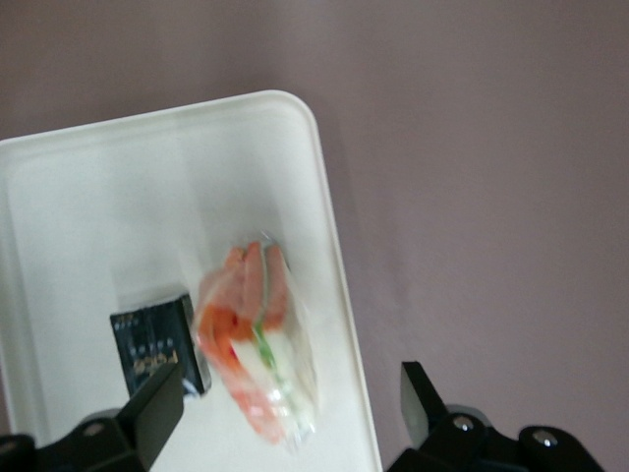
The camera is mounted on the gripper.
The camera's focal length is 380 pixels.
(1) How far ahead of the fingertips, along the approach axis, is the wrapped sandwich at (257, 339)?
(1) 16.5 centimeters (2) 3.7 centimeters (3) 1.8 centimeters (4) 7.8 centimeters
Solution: 2
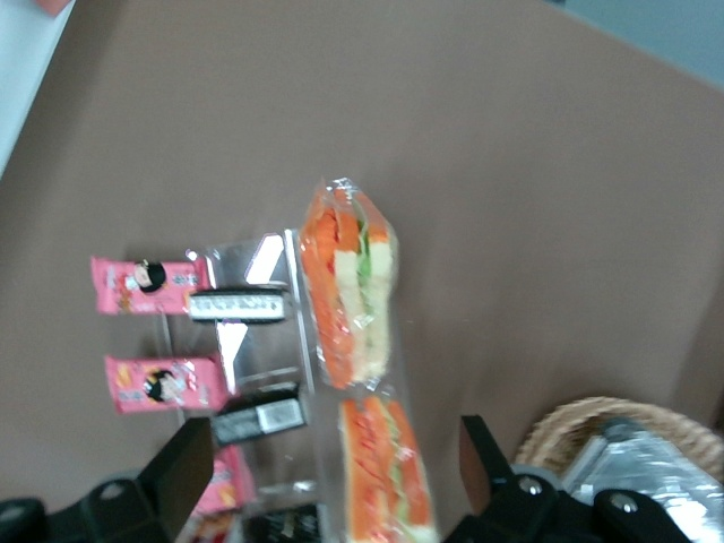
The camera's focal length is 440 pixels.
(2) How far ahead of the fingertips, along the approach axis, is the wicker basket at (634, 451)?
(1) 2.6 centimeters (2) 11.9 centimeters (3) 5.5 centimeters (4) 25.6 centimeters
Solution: 4
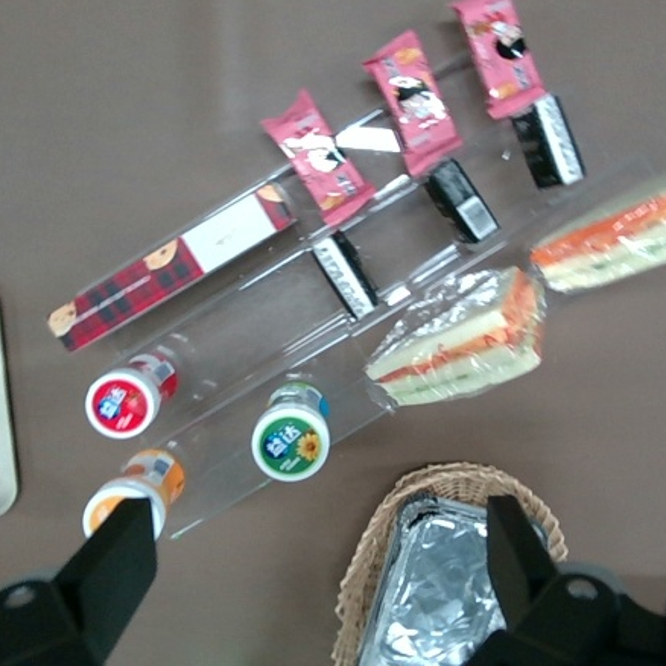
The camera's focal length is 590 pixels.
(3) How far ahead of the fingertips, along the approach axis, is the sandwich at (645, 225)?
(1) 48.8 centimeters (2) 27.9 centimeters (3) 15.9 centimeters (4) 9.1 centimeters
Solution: 2
